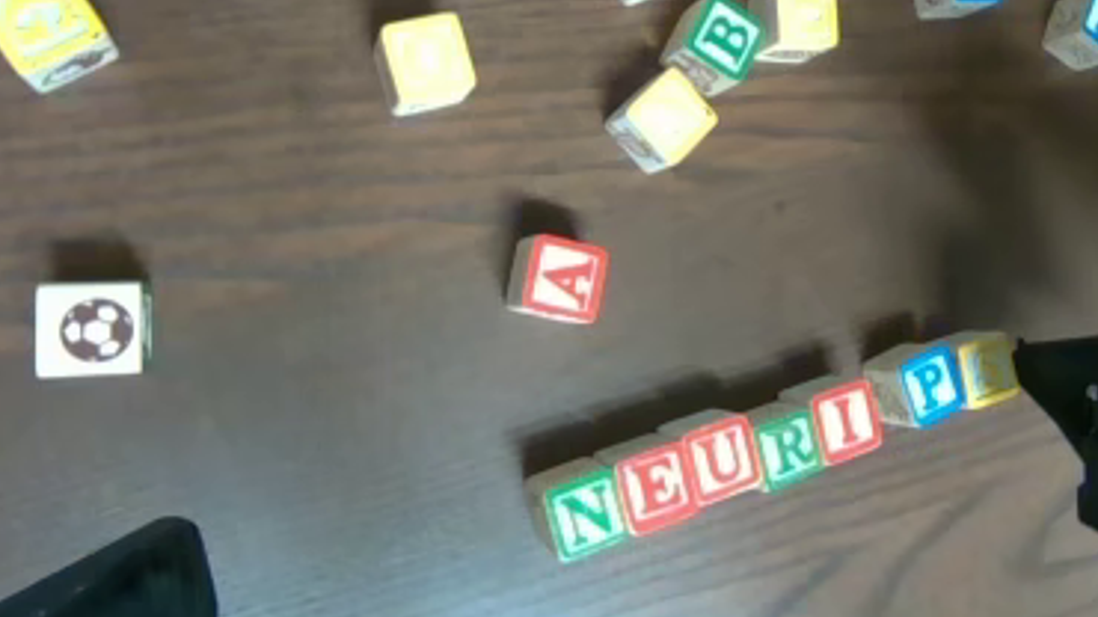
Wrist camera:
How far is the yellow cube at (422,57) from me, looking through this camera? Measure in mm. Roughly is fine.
364 millimeters
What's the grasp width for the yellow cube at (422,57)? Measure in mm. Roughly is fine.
33 millimeters
